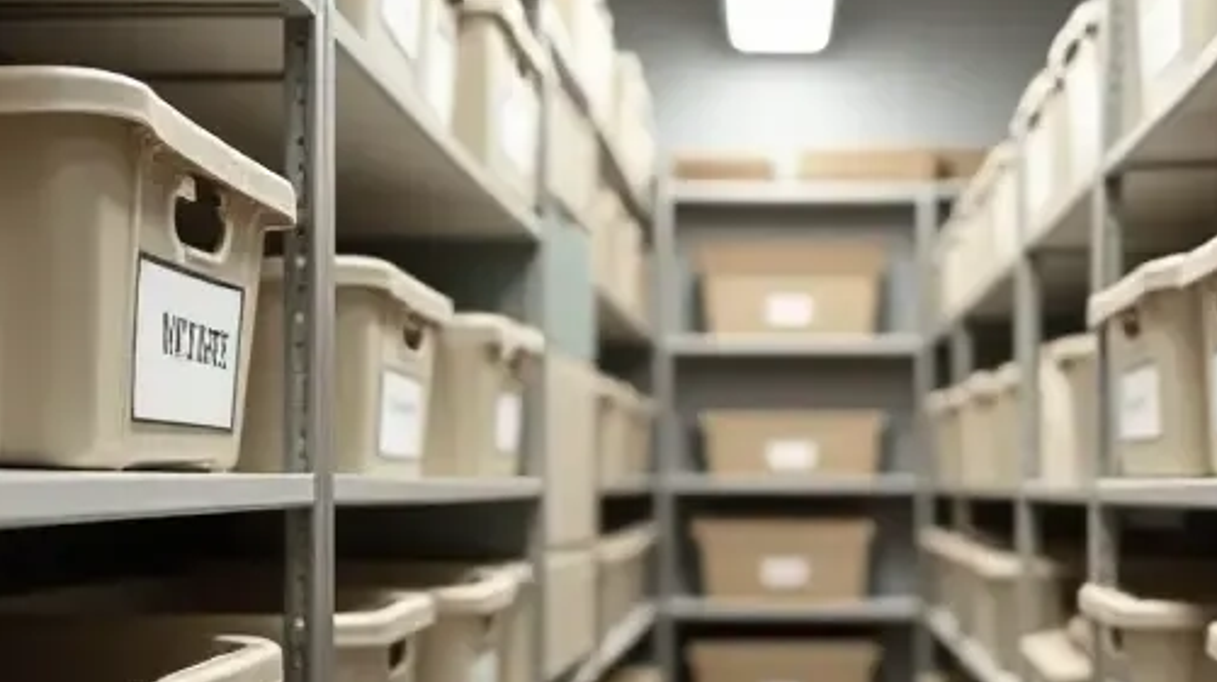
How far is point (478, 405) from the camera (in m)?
2.322
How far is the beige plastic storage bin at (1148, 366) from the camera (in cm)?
202.3
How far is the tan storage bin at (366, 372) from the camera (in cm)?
179.8
